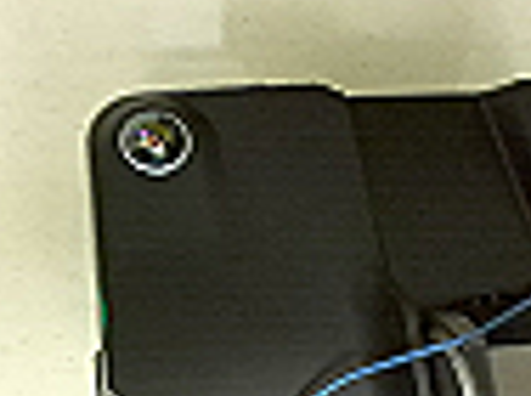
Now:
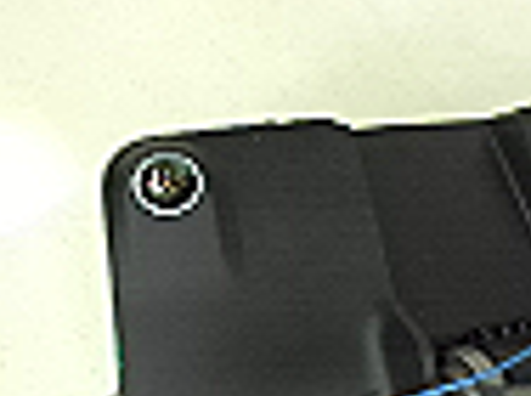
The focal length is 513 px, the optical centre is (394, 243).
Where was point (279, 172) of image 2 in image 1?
[269, 135]
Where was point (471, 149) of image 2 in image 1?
[466, 121]
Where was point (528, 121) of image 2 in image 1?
[523, 95]
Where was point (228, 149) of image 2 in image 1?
[218, 111]
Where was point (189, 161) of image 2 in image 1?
[178, 121]
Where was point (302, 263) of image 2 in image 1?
[289, 225]
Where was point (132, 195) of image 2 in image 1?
[119, 153]
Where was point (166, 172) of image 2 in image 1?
[154, 132]
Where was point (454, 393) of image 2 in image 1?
[438, 354]
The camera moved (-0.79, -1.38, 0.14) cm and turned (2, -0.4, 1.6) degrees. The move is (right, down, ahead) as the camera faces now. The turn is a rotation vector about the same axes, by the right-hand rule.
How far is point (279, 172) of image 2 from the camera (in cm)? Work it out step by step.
Match in image 1: (269, 135)
Lens distortion: small
Without the rotation = (269, 135) rotated by (-2, 0.4, -1.6) degrees = (271, 157)
Parallax in y = 157 - 172 = -15 px
Pixels from centre = 157 - 243 = -86 px
Depth = (focal length * move down - pixels from centre * move ahead) / parallax = (513 * (-1.38) - (-86) * 0.14) / (-15) = (-707.94 - (-12.04)) / (-15) = -695.9 / (-15) = 46.4 cm
